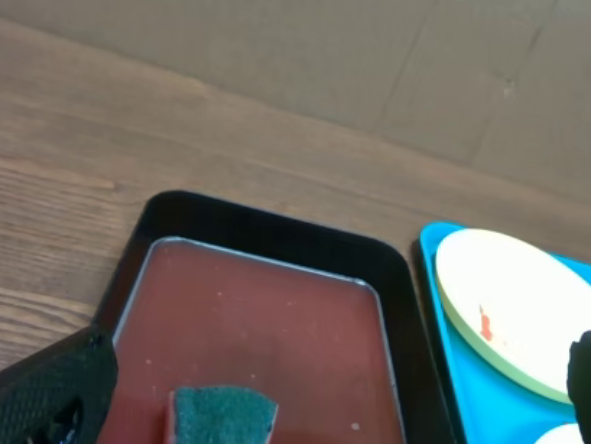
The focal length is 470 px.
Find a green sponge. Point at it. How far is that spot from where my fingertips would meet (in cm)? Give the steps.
Where the fingertips would meet: pixel (339, 352), depth: about 9.5 cm
Green sponge: pixel (223, 412), depth: about 21.0 cm
Forward = object depth - fingertip depth = 21.0 - 9.5 = 11.5 cm
Right of the fingertips: about -5.3 cm
Down from the fingertips: about 6.8 cm
Straight-line distance = sqrt(forward^2 + right^2 + down^2) = sqrt(11.5^2 + (-5.3)^2 + 6.8^2) = 14.4 cm
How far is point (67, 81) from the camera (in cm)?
46.7
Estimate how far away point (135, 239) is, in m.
0.287
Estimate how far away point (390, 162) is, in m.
0.584
